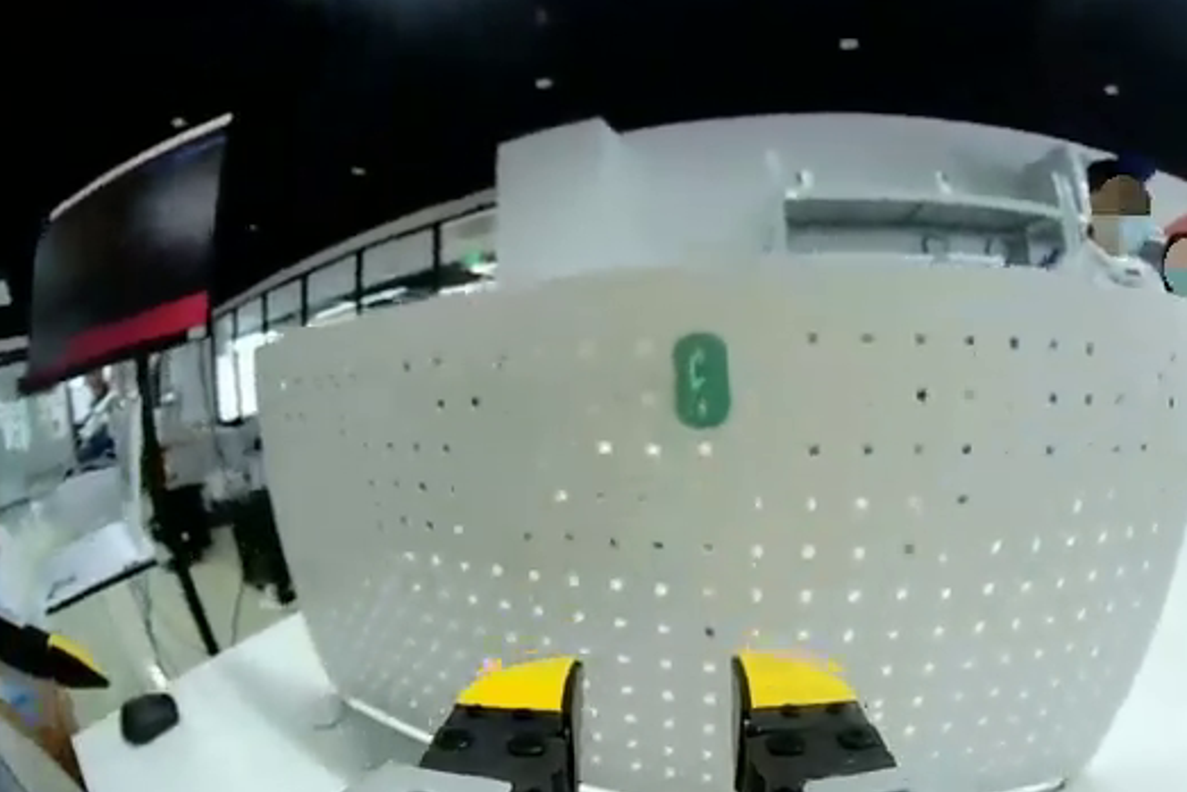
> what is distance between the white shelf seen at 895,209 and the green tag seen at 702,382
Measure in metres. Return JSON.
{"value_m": 2.318}
